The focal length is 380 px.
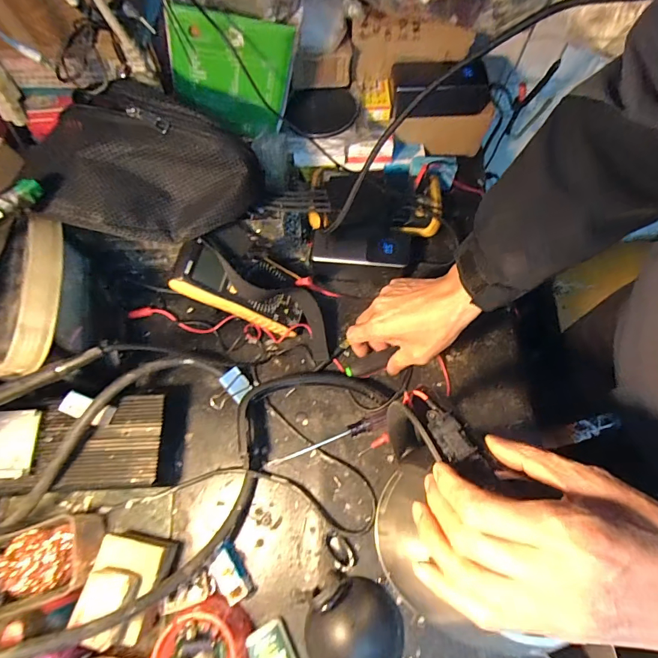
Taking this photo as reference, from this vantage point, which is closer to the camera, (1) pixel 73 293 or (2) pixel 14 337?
(2) pixel 14 337

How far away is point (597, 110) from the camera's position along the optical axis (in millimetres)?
296

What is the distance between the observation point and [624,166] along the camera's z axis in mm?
305

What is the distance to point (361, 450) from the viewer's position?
1.501 ft

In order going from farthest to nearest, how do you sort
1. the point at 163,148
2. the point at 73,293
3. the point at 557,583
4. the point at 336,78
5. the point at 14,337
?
the point at 336,78 > the point at 73,293 > the point at 163,148 > the point at 14,337 > the point at 557,583

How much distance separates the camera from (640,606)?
0.596 ft

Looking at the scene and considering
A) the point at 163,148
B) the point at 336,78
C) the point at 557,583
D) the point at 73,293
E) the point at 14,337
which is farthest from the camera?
the point at 336,78

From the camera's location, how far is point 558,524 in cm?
19.1

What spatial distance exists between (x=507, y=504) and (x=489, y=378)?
30.5 cm

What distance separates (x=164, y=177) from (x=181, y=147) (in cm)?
3.2

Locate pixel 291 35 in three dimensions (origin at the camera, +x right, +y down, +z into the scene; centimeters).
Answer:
(-3.9, -30.3, 39.7)

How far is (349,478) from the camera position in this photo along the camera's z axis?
1.466 feet

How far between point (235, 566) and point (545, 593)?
1.045 ft

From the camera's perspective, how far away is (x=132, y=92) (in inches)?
14.30

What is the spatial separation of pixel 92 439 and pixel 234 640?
24.9cm

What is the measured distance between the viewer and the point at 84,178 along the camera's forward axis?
345mm

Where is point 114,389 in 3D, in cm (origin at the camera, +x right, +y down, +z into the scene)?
(-22.6, 6.4, 40.7)

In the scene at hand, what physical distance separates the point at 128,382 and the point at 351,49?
19.48 inches

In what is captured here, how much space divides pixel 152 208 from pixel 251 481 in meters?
0.309

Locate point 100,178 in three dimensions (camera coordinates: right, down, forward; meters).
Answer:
(-0.210, -0.138, 0.353)

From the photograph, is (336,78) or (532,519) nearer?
(532,519)

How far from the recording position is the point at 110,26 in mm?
337

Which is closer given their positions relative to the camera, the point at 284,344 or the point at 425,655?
the point at 425,655
